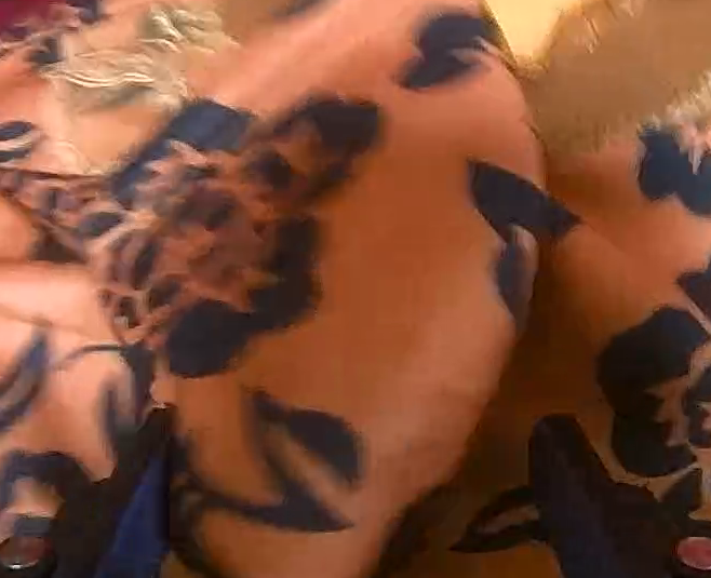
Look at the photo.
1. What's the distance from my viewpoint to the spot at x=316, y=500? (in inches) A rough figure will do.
4in
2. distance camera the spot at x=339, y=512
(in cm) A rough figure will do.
9cm
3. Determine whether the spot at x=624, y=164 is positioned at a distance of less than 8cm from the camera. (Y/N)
N
